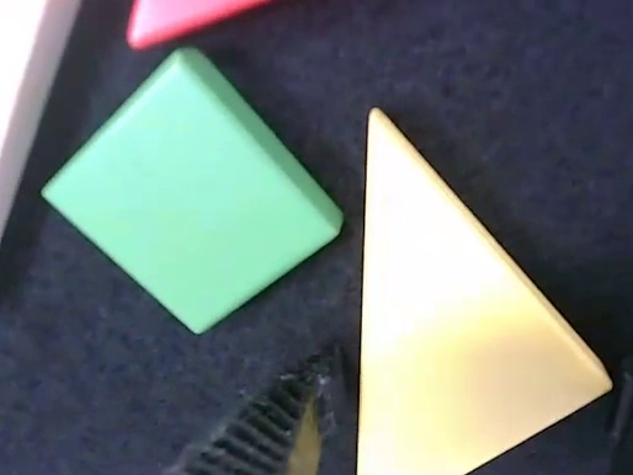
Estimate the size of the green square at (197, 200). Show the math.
Physical size: about 3.6 cm
Opposite edges: (126, 271), (268, 130)
Size in the image = sqrt((268 - 126)^2 + (271 - 130)^2) = 200 px
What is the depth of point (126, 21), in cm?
8.8
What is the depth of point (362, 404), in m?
0.117
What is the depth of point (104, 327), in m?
0.118
